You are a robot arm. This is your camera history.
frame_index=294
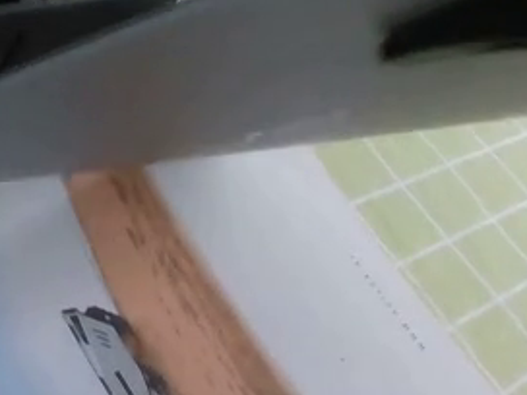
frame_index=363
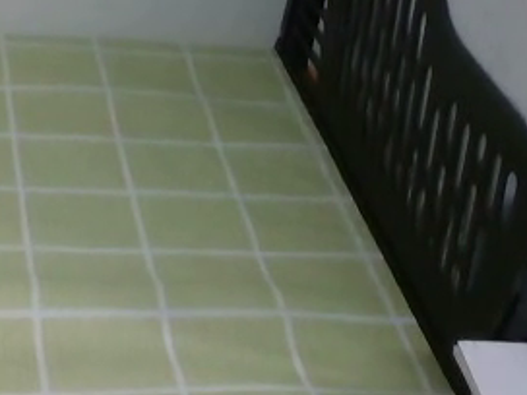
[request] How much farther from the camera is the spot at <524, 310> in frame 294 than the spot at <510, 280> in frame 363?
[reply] 217 mm
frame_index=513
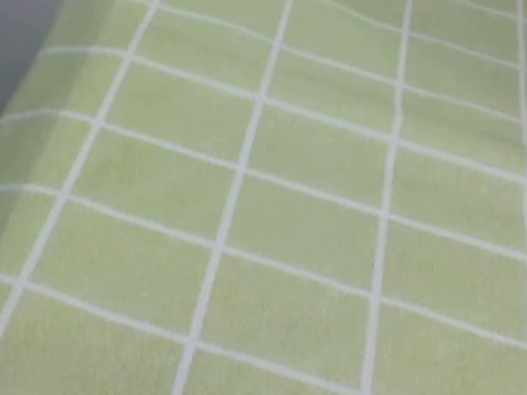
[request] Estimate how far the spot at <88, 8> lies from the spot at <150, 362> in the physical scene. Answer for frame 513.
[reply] ~179 mm
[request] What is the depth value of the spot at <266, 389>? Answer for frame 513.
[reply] ~313 mm
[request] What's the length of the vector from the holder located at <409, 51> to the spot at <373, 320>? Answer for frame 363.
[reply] ~120 mm
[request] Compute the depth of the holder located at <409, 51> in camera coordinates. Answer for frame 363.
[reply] ~519 mm
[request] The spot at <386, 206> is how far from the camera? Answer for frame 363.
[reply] ~533 mm
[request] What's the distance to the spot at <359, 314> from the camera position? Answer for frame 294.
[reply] ~525 mm
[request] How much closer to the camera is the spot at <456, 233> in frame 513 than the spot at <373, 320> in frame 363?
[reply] 99 mm
